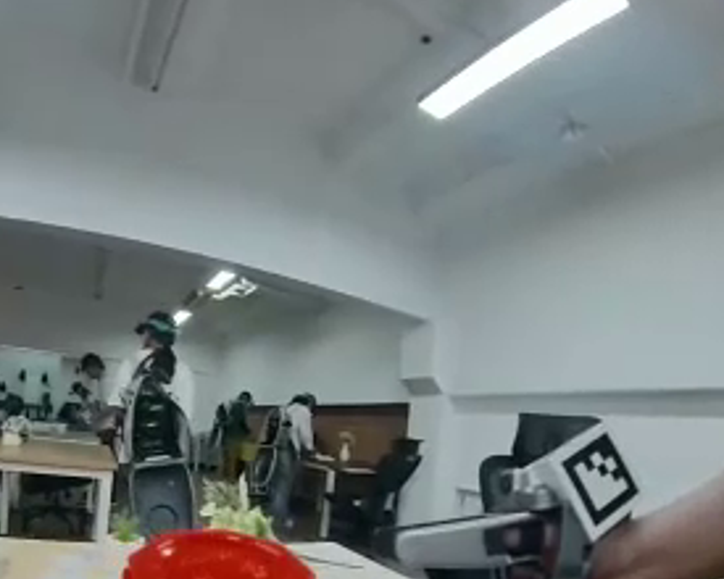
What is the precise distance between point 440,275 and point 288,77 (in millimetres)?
2158

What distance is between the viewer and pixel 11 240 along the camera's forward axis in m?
3.96

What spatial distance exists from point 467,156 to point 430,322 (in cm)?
142.6

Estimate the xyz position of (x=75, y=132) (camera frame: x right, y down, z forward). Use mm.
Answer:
(-1813, -1220, 2320)

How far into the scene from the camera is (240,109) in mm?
3179

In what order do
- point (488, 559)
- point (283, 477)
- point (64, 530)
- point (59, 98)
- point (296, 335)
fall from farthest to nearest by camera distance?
point (296, 335), point (283, 477), point (59, 98), point (64, 530), point (488, 559)

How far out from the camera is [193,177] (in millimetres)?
2773

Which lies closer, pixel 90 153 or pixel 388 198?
pixel 90 153

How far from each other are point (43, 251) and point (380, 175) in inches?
166.80

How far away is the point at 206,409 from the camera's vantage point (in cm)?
482.7

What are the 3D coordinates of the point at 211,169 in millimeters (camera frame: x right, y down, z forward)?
(-1036, -929, 2888)

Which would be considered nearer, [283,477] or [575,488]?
[575,488]

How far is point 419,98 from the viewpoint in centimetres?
242.4

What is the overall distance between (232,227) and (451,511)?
2880mm

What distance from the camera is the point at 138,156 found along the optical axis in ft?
8.40

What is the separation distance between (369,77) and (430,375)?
2369 mm

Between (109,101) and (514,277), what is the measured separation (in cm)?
331.3

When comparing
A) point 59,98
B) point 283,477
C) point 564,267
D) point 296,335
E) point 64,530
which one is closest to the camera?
point 64,530

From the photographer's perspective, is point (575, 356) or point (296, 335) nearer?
point (575, 356)

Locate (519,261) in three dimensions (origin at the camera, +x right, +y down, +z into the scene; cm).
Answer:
(125.9, -24.9, 343.1)

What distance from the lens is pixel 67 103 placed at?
7.678 ft

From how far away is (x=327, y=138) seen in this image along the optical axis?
3.58 meters

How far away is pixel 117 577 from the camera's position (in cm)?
38.9
